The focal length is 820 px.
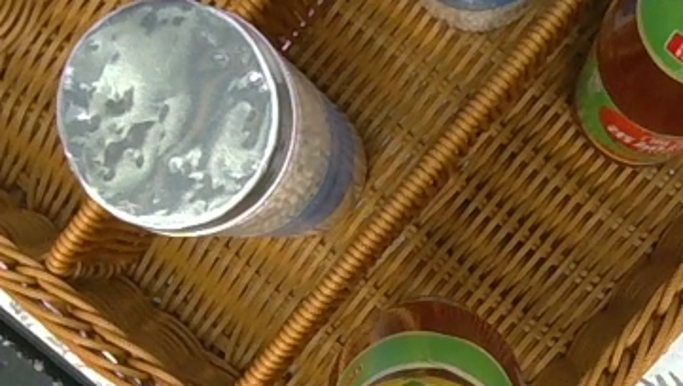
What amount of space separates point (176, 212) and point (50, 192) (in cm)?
18.8

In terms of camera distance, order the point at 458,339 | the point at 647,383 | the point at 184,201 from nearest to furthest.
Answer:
the point at 458,339, the point at 184,201, the point at 647,383

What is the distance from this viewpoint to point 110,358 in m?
0.315

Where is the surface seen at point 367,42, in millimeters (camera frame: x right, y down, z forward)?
(12, -62, 357)

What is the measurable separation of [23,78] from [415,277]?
7.46 inches

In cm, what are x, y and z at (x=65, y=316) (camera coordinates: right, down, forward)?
(-10.4, 4.8, 31.8)

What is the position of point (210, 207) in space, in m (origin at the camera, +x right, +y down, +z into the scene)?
(-0.031, 0.004, 0.205)

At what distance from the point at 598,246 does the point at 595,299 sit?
22 mm

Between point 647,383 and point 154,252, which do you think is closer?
point 647,383

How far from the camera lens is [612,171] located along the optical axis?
336 millimetres

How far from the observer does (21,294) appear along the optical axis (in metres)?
0.317

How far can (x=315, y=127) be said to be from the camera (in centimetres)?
24.1

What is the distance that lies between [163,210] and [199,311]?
16.2 centimetres

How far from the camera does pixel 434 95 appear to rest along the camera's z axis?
35.2 centimetres

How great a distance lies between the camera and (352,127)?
338mm

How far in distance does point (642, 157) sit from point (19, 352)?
0.285m

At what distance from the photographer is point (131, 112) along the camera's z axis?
209mm

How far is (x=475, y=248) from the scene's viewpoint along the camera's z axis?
1.126 feet

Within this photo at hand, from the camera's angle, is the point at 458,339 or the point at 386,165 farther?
the point at 386,165

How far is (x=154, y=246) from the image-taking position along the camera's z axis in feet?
1.205

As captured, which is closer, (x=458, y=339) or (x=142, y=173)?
(x=458, y=339)

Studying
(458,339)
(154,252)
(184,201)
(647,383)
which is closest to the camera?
(458,339)

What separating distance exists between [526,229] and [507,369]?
0.203 meters
